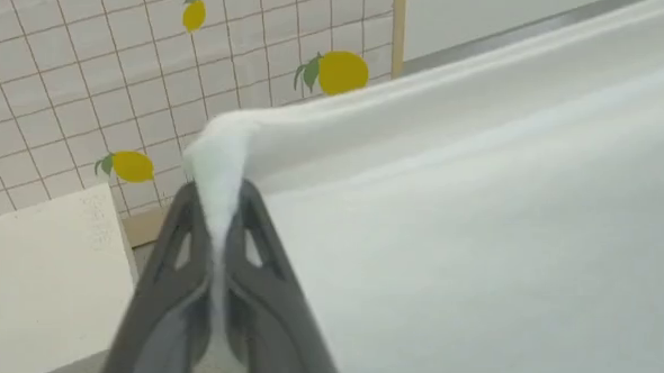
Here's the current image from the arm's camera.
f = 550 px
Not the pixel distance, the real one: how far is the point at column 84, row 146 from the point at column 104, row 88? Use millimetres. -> The real-world distance between the point at column 84, row 146 and the point at column 104, row 88 is approximately 93 millimetres.
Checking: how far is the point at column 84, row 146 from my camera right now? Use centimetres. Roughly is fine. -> Seen from the camera, the point at column 84, row 146 lies at a depth of 71 centimetres.
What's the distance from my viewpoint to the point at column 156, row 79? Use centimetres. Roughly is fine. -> In camera coordinates, the point at column 156, row 79 has a depth of 71 centimetres.
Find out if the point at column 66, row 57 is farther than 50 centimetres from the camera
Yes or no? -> yes
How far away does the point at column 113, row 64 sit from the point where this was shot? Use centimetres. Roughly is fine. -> The distance between the lens and the point at column 113, row 64 is 66 centimetres.
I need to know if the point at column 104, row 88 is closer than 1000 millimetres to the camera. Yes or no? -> yes
